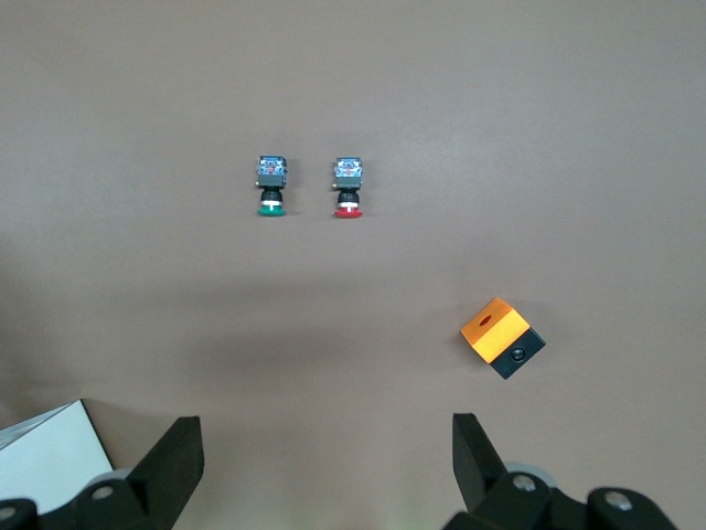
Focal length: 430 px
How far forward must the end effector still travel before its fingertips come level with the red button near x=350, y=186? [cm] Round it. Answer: The red button near x=350, y=186: 43 centimeters.
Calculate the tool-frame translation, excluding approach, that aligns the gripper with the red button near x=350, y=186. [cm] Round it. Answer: Move the gripper 1 centimeter right and 12 centimeters up.
